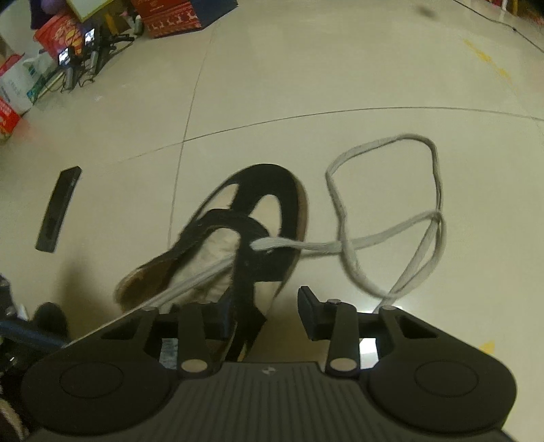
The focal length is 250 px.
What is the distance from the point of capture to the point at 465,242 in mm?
201

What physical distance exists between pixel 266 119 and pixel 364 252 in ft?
0.681

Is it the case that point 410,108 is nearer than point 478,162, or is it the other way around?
point 478,162

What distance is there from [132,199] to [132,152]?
98 millimetres

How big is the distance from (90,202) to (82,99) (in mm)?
489

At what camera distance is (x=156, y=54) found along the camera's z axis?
1.646ft

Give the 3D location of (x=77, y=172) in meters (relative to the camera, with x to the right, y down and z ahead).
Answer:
(-0.363, -0.112, 0.370)

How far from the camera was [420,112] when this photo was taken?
0.269 m

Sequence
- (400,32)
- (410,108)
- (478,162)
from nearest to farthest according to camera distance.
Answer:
(478,162)
(410,108)
(400,32)

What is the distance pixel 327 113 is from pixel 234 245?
0.218 m

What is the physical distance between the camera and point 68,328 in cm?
25.6

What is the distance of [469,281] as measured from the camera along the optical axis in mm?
188

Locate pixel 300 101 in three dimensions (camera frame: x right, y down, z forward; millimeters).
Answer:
(42, -176, 310)

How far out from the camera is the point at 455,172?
230 millimetres

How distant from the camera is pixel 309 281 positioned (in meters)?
0.222

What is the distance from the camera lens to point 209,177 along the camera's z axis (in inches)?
11.42

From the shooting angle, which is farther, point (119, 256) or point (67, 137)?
point (67, 137)

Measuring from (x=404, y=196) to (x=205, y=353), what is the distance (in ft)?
0.795

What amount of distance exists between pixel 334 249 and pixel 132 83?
57.8 cm

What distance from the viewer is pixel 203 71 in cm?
39.6

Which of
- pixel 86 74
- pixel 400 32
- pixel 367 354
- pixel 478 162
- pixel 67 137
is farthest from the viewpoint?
pixel 86 74

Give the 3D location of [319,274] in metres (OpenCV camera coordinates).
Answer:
(0.045, 0.039, 0.223)
